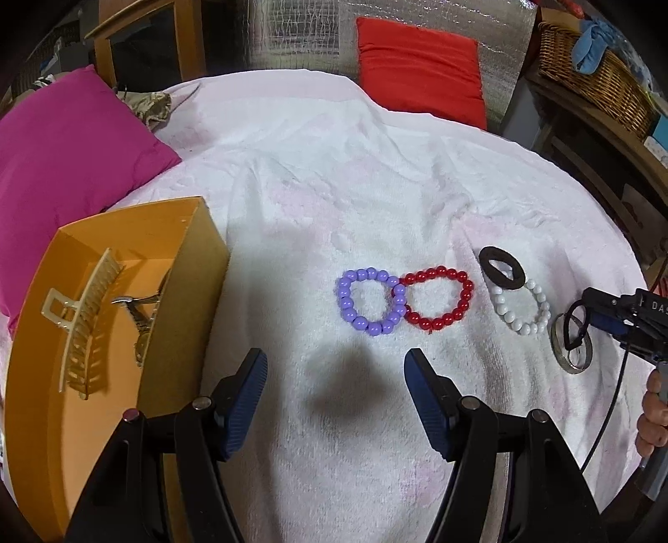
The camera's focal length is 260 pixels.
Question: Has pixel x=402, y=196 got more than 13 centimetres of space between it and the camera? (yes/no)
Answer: yes

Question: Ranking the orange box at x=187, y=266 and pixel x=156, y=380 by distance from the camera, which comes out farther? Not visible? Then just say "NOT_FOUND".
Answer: orange box at x=187, y=266

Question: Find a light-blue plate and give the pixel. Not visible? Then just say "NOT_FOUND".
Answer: NOT_FOUND

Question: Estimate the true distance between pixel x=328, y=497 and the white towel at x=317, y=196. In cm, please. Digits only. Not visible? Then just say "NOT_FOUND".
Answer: 23.5

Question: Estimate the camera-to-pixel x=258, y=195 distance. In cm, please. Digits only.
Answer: 22.8

